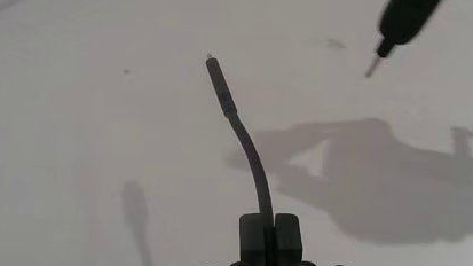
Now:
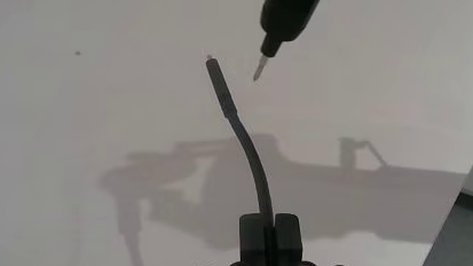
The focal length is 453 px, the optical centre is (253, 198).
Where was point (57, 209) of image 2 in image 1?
[123, 241]
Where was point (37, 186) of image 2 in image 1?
[99, 216]
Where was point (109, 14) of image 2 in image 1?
[155, 27]
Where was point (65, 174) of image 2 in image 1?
[128, 202]
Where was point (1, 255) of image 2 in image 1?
out of view
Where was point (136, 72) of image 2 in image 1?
[190, 88]
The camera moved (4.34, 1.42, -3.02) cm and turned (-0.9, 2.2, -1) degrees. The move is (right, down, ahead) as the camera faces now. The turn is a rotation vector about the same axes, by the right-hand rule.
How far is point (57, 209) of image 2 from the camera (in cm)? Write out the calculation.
Match in image 1: (123, 241)
Lens distortion: small
With the camera's turn undone = (123, 241) rotated by (0.9, -2.2, 1) degrees = (103, 232)
Disparity in x = 103 - 57 = 46 px
Pixels from centre = 103 - 253 = -150 px
Depth = (focal length × move right - pixels from centre × move ahead) / disparity = (453 × 4.34 - (-150) × (-3.02)) / 46 = (1966.02 - 453) / 46 = 1513.02 / 46 = 32.9 cm
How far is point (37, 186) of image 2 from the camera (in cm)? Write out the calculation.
Match in image 1: (99, 216)
Lens distortion: small
With the camera's turn undone = (99, 216) rotated by (0.9, -2.2, 1) degrees = (79, 206)
Disparity in x = 79 - 37 = 42 px
Pixels from centre = 79 - 253 = -174 px
Depth = (focal length × move right - pixels from centre × move ahead) / disparity = (453 × 4.34 - (-174) × (-3.02)) / 42 = (1966.02 - 525.48) / 42 = 1440.54 / 42 = 34.3 cm
